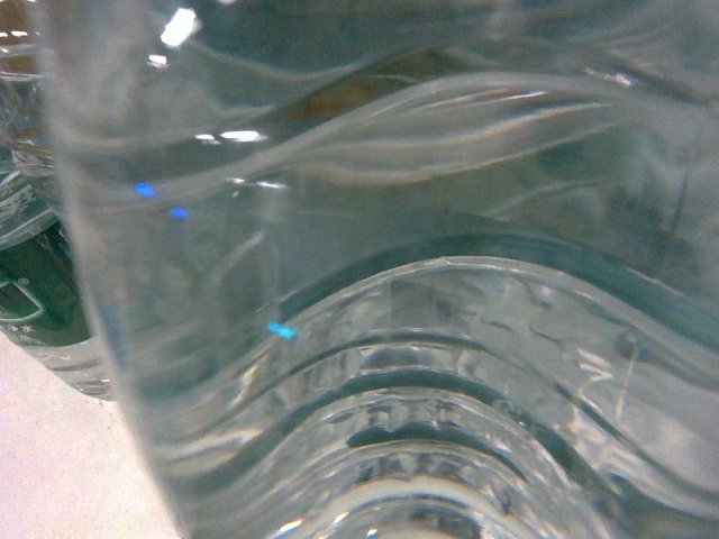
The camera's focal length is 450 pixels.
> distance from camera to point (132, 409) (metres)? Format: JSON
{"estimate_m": 0.230}
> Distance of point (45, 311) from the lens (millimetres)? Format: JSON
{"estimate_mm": 153}
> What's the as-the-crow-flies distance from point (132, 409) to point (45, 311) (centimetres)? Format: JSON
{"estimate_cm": 9.5}
